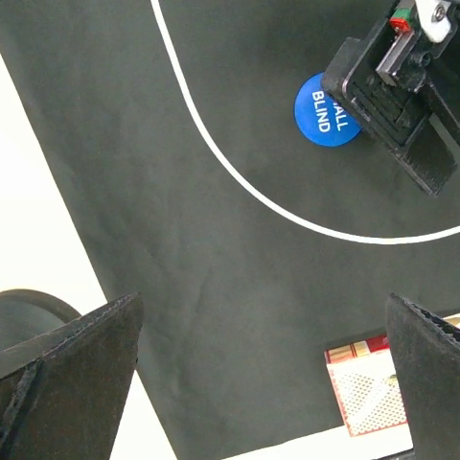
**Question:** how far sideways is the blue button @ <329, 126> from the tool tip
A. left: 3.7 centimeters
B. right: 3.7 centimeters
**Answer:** B

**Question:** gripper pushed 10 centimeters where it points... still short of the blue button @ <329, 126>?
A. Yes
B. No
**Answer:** A

